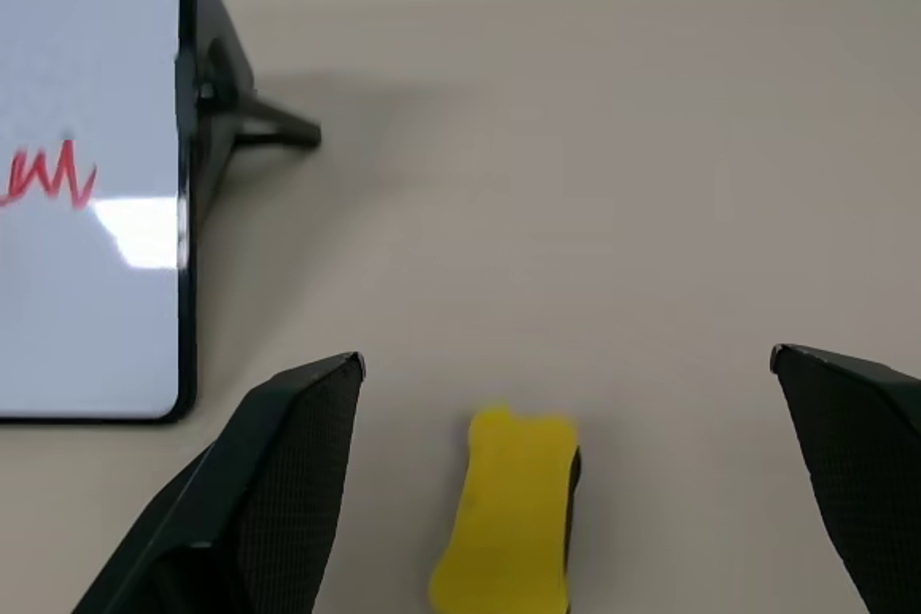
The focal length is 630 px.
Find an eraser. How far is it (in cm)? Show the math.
Location: (514, 524)
Opposite edges: (457, 515), (570, 534)
Apparent size = √((570 - 457)² + (534 - 515)²) = 115 px
Real size ≈ 3.4 cm
Depth = focal length × real size / apparent size = 630 × 3.4 / 115 = 18.6 cm
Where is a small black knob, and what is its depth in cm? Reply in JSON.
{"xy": [239, 105], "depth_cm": 24.4}
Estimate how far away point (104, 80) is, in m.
0.231
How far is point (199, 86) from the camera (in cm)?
23.1
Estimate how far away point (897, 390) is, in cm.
7.5
